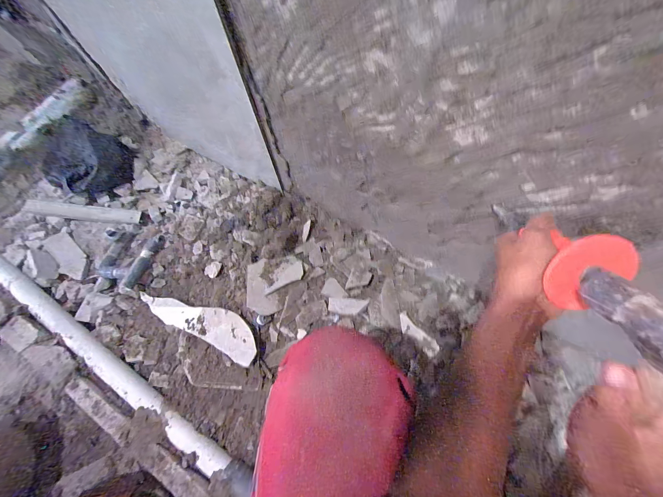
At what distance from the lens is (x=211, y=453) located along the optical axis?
0.58 m

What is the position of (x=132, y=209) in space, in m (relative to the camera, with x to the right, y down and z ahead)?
(-0.595, -0.116, 0.855)

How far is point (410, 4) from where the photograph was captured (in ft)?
0.89

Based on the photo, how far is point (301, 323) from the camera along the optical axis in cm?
61.5

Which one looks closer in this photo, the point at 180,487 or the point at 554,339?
the point at 180,487

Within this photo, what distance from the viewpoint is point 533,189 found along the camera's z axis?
0.37m

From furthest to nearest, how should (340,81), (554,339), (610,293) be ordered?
(554,339) > (340,81) > (610,293)

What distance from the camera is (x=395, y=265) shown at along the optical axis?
715mm

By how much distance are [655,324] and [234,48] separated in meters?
0.58

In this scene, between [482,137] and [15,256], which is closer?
[482,137]

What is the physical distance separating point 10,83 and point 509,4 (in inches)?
64.49

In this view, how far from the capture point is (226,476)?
1.857 ft

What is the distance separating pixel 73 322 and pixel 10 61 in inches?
43.20

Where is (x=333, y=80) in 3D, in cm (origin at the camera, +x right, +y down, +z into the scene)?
(0.3, -23.6, 40.1)

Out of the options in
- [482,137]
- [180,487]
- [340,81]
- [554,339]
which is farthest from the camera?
[554,339]

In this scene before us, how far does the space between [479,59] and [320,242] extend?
51.4cm

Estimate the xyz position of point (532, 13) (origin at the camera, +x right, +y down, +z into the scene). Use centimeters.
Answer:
(16.2, -19.0, 23.1)

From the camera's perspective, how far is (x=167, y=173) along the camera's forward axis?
2.895ft

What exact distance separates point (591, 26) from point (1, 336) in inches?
51.28

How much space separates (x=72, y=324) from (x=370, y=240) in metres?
0.77

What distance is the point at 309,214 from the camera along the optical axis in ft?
2.52

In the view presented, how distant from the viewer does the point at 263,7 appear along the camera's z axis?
360mm

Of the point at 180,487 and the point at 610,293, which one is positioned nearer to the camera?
the point at 610,293
